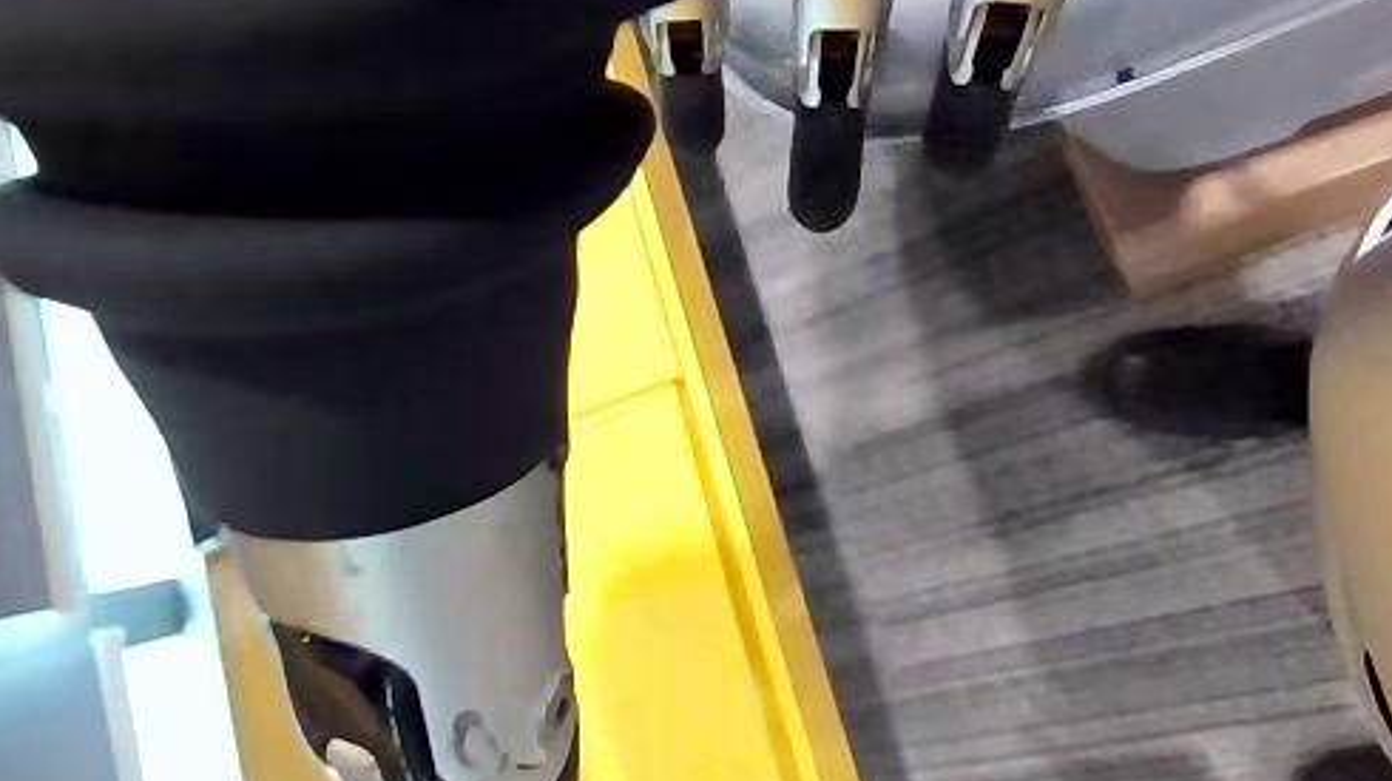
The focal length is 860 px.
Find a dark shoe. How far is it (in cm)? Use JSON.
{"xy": [1191, 381], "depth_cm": 52.6}
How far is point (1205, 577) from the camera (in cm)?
53.3
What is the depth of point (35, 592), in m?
0.85
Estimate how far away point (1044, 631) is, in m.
0.57
